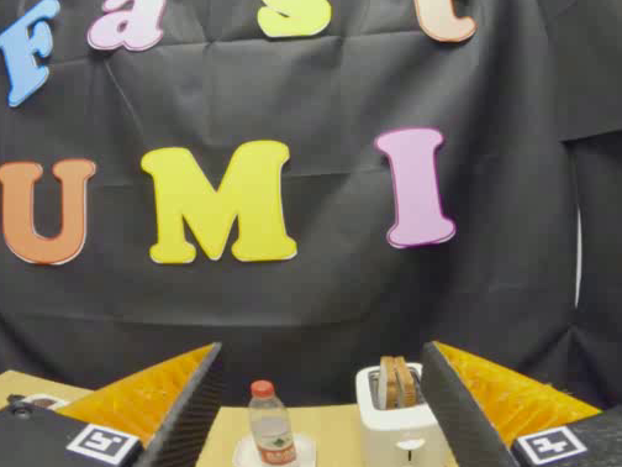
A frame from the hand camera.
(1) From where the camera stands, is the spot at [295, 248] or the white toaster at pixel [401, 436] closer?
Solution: white toaster at pixel [401, 436]
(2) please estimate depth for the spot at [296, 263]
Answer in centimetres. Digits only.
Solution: 88.9
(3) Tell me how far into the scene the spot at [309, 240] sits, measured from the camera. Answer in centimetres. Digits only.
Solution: 89.0
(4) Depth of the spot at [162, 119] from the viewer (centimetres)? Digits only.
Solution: 87.9
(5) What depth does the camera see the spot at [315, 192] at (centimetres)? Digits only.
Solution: 89.1
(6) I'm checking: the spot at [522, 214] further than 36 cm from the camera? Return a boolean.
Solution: True
